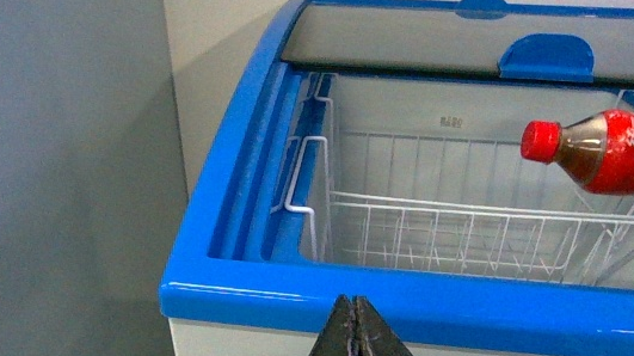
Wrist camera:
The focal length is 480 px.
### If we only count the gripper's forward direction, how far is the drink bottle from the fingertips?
0.224 m.

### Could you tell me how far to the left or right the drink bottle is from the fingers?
Right: 0.195 m.

